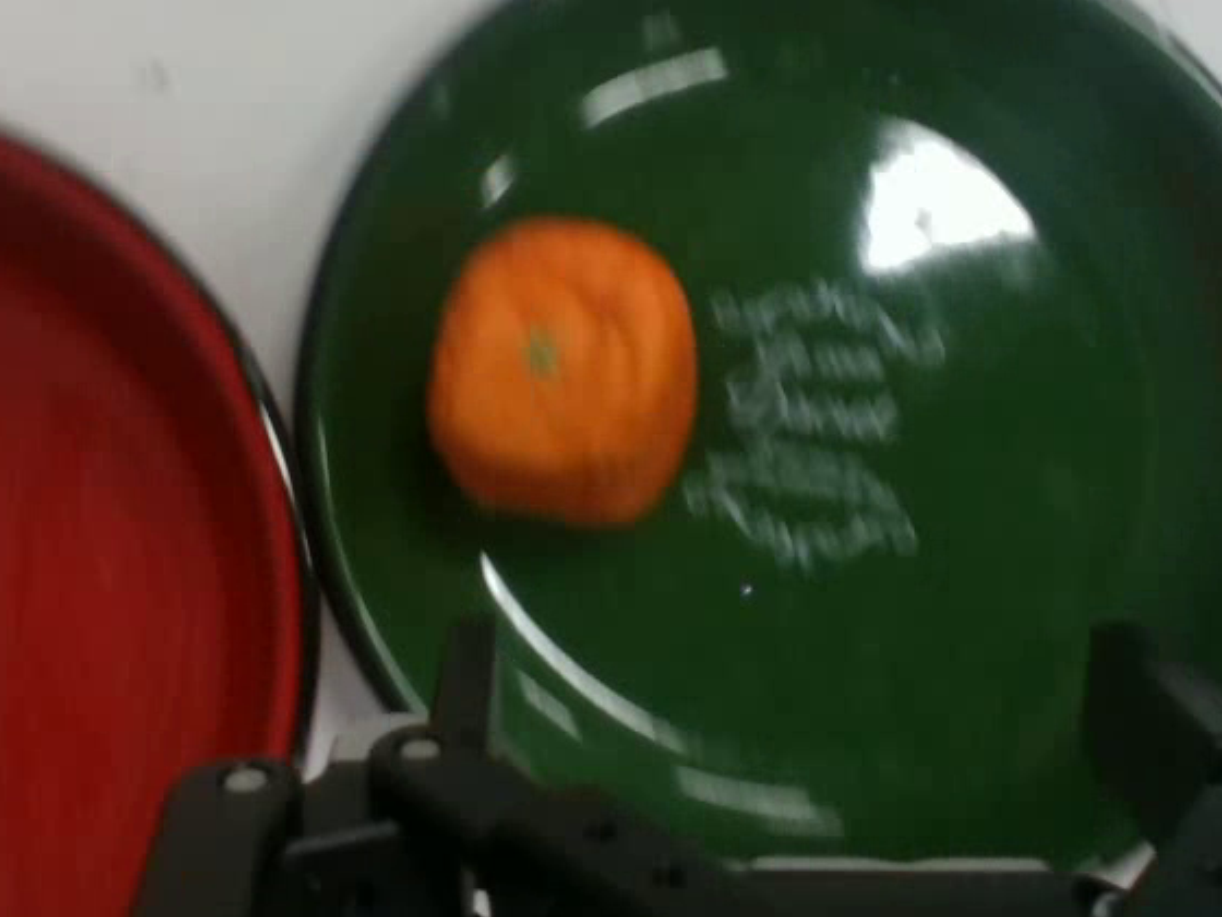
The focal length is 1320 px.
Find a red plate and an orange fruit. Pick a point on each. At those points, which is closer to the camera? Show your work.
Red plate: at (66, 614), depth ≈ 31.3 cm
Orange fruit: at (566, 372), depth ≈ 26.6 cm
Compare the depths: 26.6 < 31.3
Closer: orange fruit
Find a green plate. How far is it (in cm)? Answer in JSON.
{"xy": [1046, 590], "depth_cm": 30.4}
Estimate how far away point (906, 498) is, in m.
0.309
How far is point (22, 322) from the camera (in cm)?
32.1
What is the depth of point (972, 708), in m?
0.301
